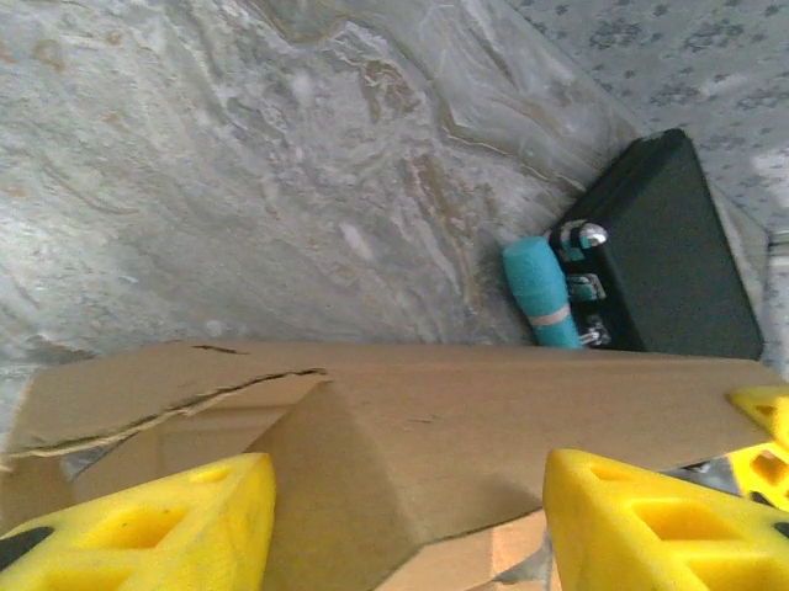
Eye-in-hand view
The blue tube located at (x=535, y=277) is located 32.8cm from the end effector's fingertips.
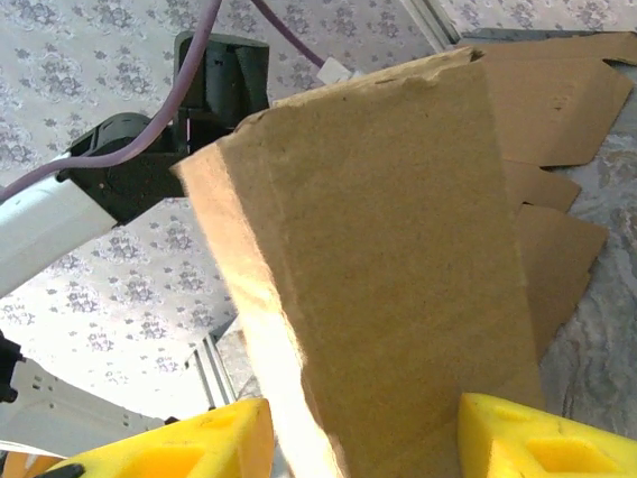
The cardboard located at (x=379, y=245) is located 3.7cm from the end effector's fingertips.
